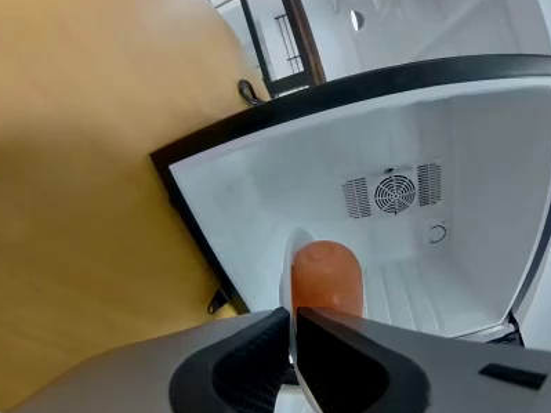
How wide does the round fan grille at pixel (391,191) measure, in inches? Approx. 3 inches.
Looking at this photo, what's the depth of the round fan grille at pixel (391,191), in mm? Approx. 388 millimetres.
